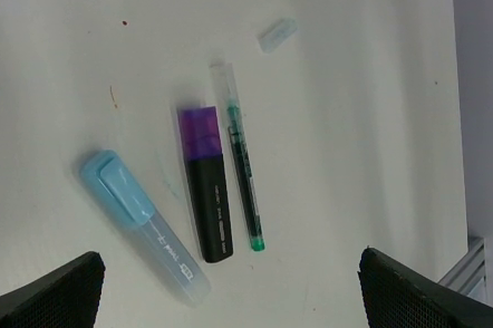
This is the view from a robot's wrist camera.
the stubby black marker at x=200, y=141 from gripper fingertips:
5.9in
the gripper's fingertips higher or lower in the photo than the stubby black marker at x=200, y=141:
lower
